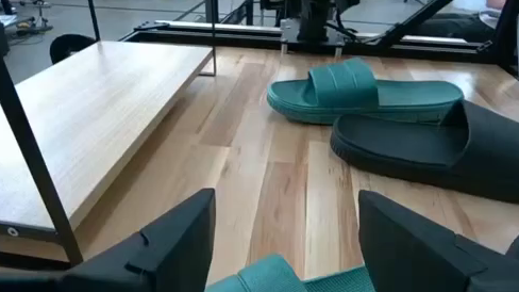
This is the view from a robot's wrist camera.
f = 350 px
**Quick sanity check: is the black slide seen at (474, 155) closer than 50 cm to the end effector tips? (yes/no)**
yes

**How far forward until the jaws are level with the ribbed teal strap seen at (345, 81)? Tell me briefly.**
Approx. 35.2 cm.

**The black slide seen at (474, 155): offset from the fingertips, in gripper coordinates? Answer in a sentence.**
It's 19.1 cm right, 6.2 cm down and 20.5 cm forward.

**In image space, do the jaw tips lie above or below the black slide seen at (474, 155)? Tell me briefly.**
The jaw tips appear below the black slide seen at (474, 155) in the photo.

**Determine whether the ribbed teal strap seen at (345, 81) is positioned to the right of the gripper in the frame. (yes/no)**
yes

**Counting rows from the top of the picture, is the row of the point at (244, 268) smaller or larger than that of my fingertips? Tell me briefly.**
The row number is larger for the point at (244, 268).

